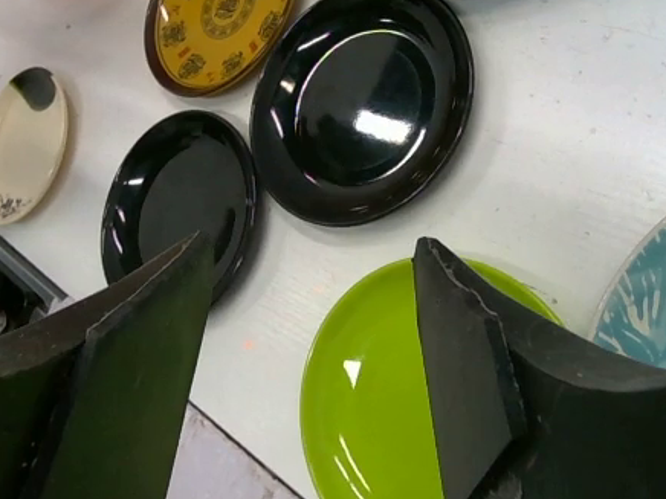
Do you need to move left to be aligned with the yellow plate at pixel x=220, y=5?
[A] No
[B] Yes
B
Work out how far the gripper fingertips are from the smaller glossy black plate at pixel x=187, y=179.
[A] 71.2 in
[B] 11.4 in
[C] 38.7 in
[D] 21.0 in
B
Along the line the hand is pointing, how far ahead of the fingertips does the yellow plate at pixel x=220, y=5 lie?
[A] 5.9 in
[B] 25.2 in
[C] 12.2 in
C
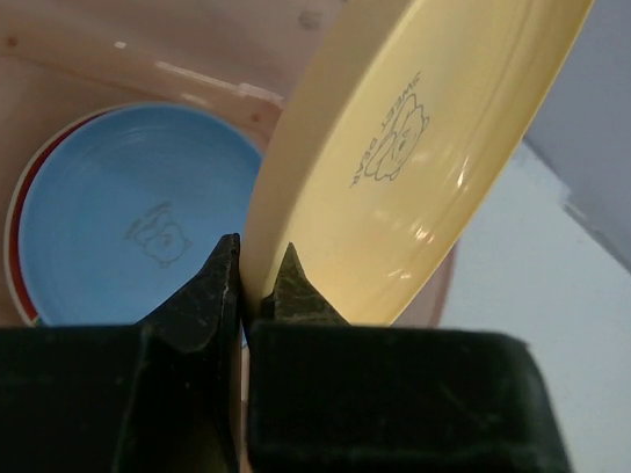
Do you need to move left to be aligned with the yellow plate at pixel x=419, y=95?
[A] Yes
[B] No
B
Work out how far the gripper fingertips are from the light blue plate at pixel x=132, y=201.
[A] 17.5 in
[B] 8.5 in
B
Along the line the hand is pointing, how far ahead of the fingertips does the yellow plate at pixel x=419, y=95 lie?
[A] 1.5 in
[B] 2.5 in
B
